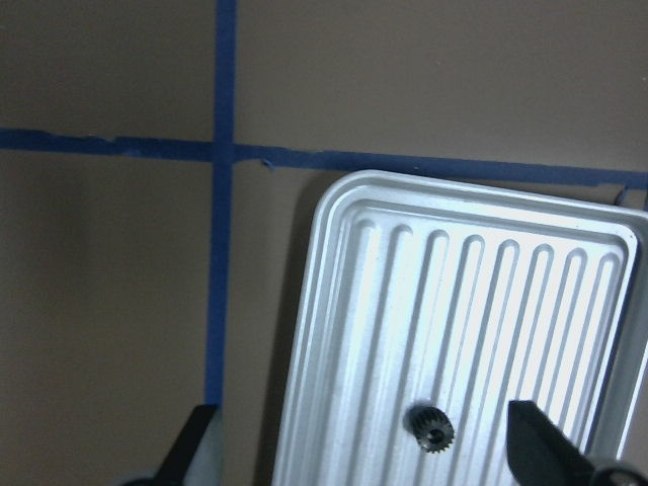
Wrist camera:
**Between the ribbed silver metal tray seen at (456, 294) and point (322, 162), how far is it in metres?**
0.102 metres

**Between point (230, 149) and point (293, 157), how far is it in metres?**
0.031 metres

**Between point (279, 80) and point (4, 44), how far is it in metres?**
0.128 metres

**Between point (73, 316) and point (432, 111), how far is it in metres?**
0.212 metres

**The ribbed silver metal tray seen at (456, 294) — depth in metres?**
0.258 metres

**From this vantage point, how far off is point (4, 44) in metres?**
0.216 metres

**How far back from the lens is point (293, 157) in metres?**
0.239 metres

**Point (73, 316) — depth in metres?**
0.241 metres

